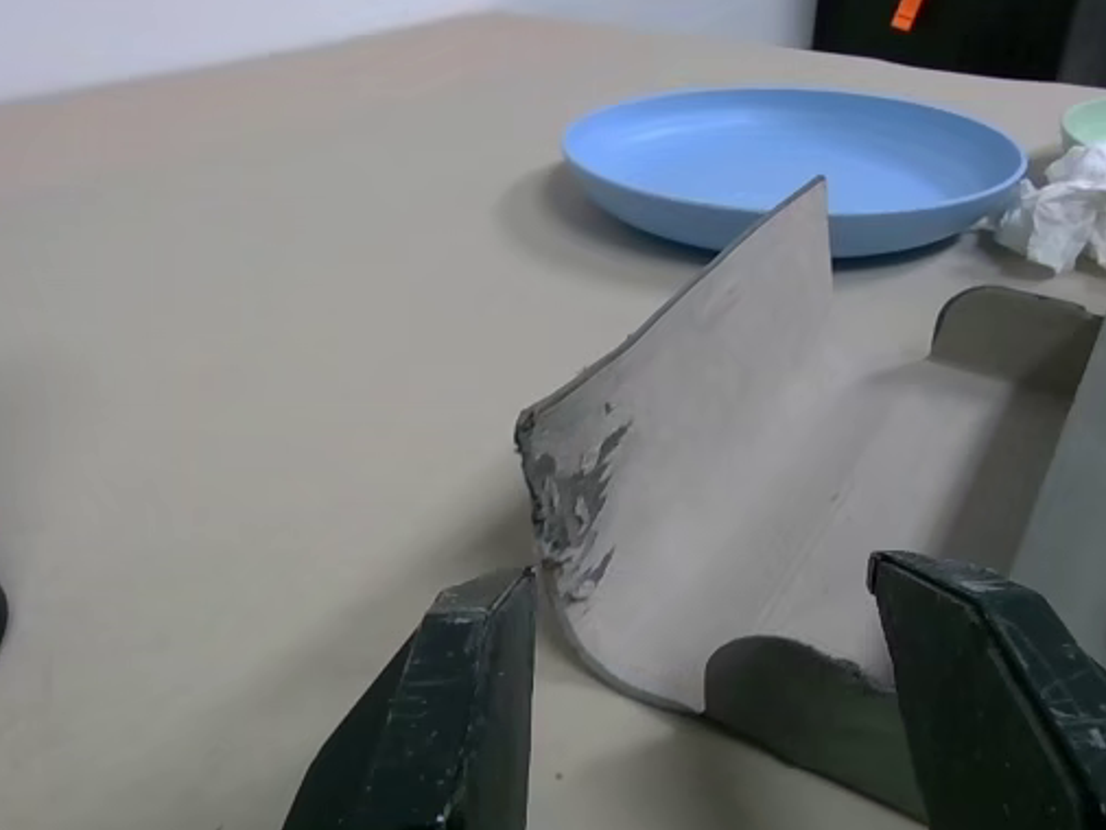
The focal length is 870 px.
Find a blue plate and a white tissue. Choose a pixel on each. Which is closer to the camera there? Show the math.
Blue plate: pixel (932, 182), depth ~ 36.8 cm
White tissue: pixel (1096, 204), depth ~ 29.7 cm
Comparison: 29.7 < 36.8
Closer: white tissue
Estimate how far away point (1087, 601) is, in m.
0.122
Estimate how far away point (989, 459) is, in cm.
20.6
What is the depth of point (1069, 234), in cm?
30.1
